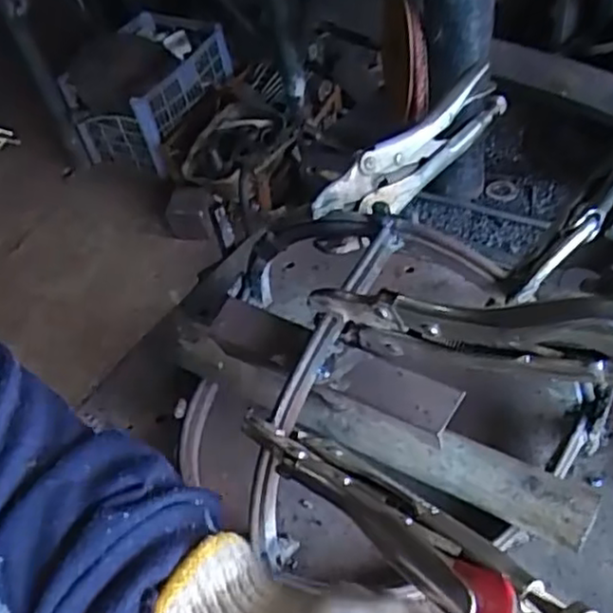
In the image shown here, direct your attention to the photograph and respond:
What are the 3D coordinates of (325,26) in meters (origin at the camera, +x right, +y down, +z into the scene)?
(0.053, -0.783, 1.956)

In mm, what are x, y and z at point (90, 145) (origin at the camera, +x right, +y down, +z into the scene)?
(-637, -474, 2076)

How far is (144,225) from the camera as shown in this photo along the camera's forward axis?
1901mm

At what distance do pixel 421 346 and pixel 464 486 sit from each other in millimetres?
87

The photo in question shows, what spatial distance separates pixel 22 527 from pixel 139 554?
39 mm

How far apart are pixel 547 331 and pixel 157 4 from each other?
2414 millimetres

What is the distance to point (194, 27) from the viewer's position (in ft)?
7.042

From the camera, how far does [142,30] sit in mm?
2234

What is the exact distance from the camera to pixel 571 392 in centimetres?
38.8

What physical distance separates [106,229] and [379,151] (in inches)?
64.98

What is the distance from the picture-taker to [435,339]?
1.042ft

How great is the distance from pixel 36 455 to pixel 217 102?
1.879 m

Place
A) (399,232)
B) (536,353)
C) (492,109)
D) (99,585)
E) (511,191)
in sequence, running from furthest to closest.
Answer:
(511,191)
(492,109)
(399,232)
(536,353)
(99,585)

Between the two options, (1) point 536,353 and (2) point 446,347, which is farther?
(2) point 446,347

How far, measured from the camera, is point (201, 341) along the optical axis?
44.9cm

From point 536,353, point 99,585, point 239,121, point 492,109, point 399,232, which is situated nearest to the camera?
point 99,585

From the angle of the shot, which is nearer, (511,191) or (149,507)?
(149,507)

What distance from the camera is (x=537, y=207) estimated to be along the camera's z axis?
0.598m

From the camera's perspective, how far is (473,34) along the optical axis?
50.7 cm

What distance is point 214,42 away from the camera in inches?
82.75

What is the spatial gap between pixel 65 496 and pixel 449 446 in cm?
21.1

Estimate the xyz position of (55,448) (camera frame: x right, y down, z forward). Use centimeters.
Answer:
(-8.8, 5.0, 24.3)

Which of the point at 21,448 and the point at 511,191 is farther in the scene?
the point at 511,191
